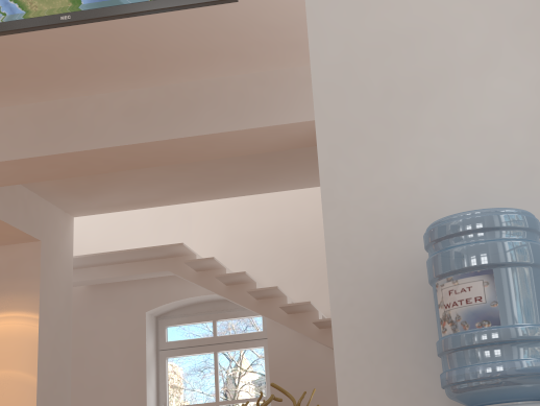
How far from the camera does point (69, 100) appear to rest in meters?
6.51

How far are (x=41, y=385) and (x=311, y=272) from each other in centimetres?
300

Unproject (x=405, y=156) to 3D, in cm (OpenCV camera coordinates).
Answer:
(49, -17, 333)

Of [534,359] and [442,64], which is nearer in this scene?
[534,359]

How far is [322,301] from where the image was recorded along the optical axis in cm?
978

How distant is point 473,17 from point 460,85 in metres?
0.28

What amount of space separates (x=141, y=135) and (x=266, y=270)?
395 cm

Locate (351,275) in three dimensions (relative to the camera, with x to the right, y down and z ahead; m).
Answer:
(0.29, 0.25, 3.26)

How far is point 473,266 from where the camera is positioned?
2739 millimetres

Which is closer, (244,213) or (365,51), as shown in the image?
(365,51)

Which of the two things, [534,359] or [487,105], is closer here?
[534,359]

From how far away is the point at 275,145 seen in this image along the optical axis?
651cm

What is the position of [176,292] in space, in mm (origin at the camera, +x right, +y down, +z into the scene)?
(-988, 951, 10150)

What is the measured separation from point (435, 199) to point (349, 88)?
1.78ft

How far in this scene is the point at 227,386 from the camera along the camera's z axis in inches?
468

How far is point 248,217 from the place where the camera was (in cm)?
1020

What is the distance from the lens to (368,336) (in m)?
3.19

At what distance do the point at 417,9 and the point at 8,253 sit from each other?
595 centimetres

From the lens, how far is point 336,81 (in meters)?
3.47

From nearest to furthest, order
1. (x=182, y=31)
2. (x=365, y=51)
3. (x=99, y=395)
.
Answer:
1. (x=365, y=51)
2. (x=182, y=31)
3. (x=99, y=395)

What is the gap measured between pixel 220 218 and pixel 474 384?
7.68 metres

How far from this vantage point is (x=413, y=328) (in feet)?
10.4

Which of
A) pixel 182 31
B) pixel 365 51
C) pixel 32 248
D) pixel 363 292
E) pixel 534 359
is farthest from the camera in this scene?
pixel 32 248
